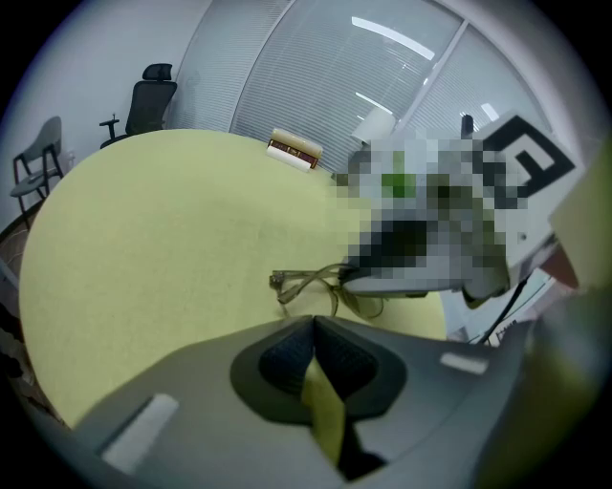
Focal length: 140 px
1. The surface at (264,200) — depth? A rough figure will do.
23cm
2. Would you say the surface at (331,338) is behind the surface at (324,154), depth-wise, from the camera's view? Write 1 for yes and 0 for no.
0
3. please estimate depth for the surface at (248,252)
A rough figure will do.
14cm
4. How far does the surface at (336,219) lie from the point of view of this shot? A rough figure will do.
30cm
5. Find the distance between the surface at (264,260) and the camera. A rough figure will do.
14cm
